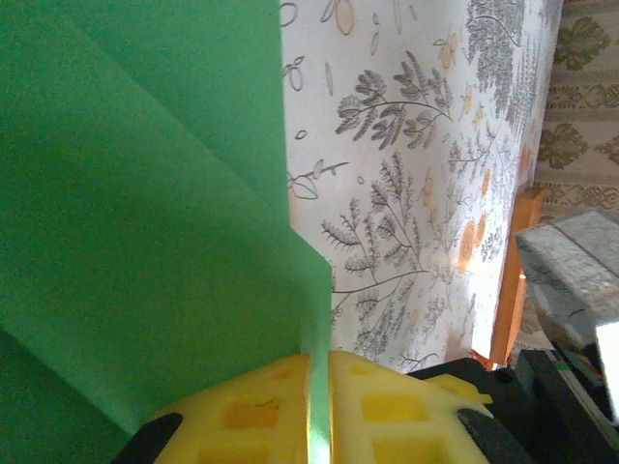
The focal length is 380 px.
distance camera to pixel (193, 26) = 6.6 cm
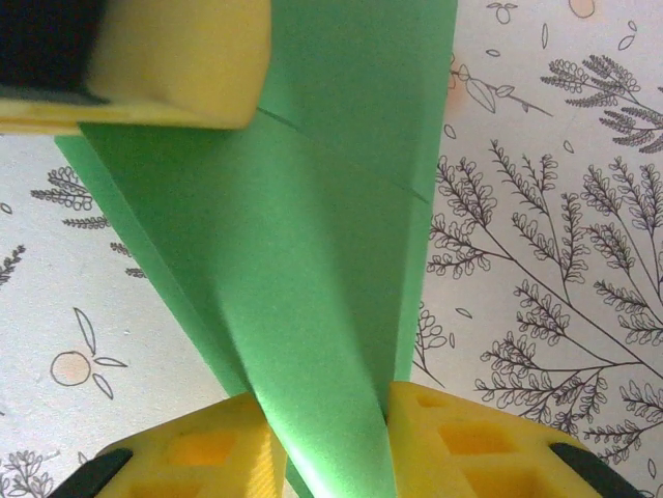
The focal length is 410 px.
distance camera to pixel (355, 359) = 9.0 cm
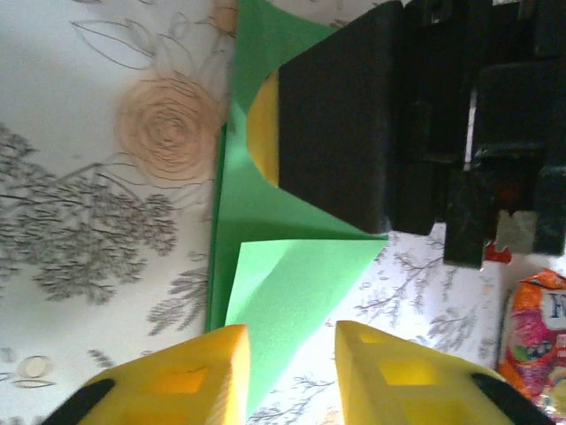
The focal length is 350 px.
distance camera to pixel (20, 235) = 10.6 cm
